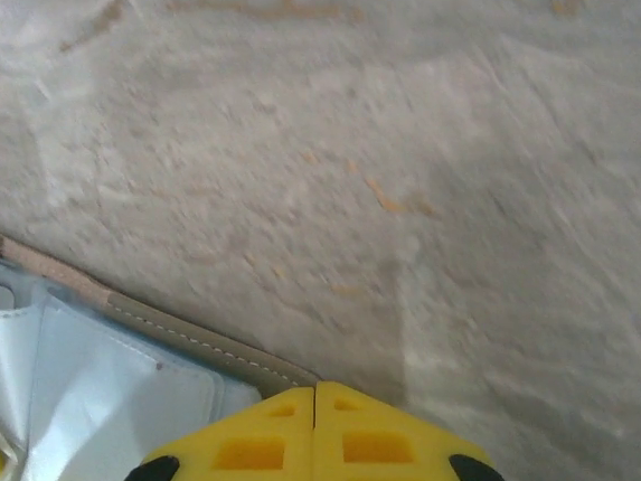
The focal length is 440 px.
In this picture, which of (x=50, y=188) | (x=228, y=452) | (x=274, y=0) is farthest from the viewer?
(x=50, y=188)

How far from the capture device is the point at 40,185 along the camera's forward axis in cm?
11.8

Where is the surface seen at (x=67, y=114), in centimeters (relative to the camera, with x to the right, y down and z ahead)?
(-6.7, -3.3, 11.4)

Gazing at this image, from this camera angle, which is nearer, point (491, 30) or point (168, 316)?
point (491, 30)

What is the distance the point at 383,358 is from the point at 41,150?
0.346 ft

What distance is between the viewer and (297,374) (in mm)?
98

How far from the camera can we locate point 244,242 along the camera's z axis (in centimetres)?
10.0

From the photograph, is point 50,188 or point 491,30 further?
point 50,188

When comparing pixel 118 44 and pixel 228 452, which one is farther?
pixel 118 44

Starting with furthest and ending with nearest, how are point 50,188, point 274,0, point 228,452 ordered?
point 50,188
point 274,0
point 228,452

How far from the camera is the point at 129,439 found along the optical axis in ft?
0.335

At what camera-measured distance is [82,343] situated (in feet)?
0.349

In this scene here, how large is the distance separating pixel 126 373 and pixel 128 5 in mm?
90

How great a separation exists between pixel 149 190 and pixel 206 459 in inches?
2.65

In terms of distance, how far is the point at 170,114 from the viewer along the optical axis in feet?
0.341

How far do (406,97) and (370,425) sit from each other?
0.062m

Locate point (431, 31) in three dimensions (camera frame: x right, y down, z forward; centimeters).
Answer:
(2.1, -4.1, 8.5)

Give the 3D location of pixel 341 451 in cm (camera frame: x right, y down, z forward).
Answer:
(0.3, 3.2, 6.6)

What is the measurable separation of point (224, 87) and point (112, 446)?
9.0 cm

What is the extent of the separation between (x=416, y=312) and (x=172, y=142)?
0.226 ft

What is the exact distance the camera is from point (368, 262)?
0.092 metres

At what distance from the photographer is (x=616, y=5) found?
0.076 meters

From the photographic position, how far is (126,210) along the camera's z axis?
0.110 meters
